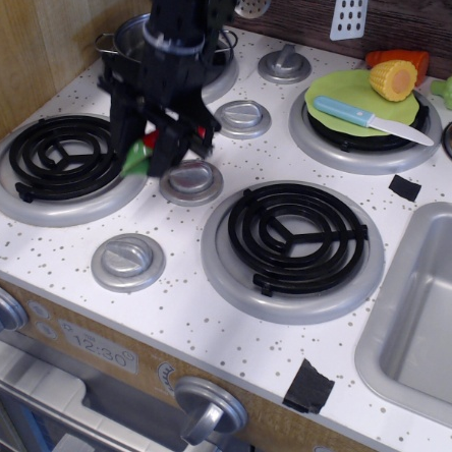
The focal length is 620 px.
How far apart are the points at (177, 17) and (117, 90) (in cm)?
8.2
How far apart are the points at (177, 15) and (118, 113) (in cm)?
9.6
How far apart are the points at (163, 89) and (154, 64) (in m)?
0.017
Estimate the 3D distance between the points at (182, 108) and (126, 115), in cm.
5.4
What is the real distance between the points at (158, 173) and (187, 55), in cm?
9.4
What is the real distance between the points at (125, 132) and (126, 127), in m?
0.005
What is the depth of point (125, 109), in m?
0.442
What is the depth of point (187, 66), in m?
0.410
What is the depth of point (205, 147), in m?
0.426
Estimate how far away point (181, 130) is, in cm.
42.4
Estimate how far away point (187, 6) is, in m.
0.369
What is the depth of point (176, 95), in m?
0.422
